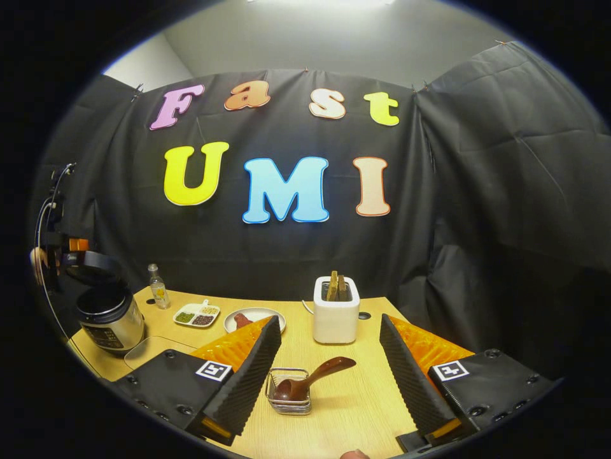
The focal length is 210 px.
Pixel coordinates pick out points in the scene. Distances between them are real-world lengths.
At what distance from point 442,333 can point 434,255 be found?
1.505 ft

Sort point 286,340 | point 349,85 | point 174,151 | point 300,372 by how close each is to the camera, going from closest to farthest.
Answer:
1. point 300,372
2. point 286,340
3. point 174,151
4. point 349,85

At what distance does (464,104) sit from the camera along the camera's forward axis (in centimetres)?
54.2

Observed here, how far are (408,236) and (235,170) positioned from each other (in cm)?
85.6

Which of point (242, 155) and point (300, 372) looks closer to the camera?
point (300, 372)

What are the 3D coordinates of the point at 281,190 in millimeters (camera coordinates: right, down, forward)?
(-101, -179, 820)

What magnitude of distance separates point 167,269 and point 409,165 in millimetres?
1322

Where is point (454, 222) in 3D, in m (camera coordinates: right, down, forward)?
(0.684, -0.043, 0.751)

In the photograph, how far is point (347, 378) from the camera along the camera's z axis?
33.0cm

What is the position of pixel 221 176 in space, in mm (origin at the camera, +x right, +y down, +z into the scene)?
(-373, -257, 805)

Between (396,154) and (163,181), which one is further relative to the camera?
(396,154)

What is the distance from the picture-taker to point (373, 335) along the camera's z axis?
1.638 ft

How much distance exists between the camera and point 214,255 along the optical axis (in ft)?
2.691

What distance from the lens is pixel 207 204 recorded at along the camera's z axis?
0.805 metres

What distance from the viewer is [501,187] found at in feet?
1.504

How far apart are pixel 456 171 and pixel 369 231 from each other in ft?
1.750

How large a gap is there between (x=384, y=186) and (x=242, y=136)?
27.82 inches

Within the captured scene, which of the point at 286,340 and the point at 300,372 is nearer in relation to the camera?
the point at 300,372

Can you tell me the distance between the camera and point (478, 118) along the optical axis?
0.490m

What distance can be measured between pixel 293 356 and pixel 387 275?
630 mm

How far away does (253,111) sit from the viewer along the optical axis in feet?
2.622

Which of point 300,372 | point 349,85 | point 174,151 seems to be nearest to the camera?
point 300,372

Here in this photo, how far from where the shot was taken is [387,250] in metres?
0.874
